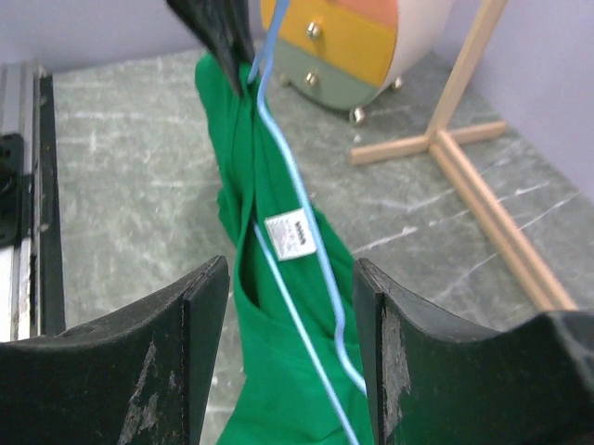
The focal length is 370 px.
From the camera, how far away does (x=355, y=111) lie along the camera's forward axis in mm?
579

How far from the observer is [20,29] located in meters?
0.603

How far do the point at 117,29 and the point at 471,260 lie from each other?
2.320 ft

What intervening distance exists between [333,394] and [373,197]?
0.998ft

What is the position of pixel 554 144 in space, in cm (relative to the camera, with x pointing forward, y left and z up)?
(56.2, -39.0, 11.8)

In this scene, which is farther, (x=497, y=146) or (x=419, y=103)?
(x=419, y=103)

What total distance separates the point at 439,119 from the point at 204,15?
407 mm

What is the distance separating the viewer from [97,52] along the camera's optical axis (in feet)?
2.205

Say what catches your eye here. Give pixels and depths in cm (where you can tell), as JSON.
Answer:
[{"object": "hanger wires", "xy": [294, 173]}, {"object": "t-shirt", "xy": [278, 371], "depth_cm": 27.6}]

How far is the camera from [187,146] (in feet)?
1.802

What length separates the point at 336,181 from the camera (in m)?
0.527

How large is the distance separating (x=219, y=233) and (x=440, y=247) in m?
0.285

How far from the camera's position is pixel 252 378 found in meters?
0.293

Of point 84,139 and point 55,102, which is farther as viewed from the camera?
point 55,102

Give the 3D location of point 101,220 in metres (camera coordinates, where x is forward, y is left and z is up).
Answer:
(0.467, 0.261, 0.000)

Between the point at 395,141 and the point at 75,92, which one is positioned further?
the point at 75,92

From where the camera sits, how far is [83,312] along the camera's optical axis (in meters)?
0.399

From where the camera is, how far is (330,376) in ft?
0.880
